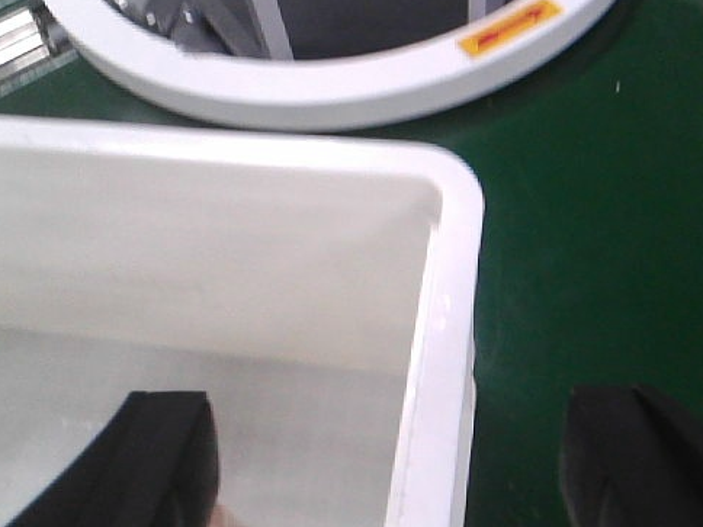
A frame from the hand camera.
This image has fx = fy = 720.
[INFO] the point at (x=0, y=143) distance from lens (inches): 10.9
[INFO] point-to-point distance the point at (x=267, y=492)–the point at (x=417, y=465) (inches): 9.0
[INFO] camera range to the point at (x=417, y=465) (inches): 7.6
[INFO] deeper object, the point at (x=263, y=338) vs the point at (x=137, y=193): point at (x=263, y=338)
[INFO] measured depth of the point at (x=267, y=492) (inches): 15.9
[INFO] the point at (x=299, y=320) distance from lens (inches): 14.5
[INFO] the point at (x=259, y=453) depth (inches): 16.3
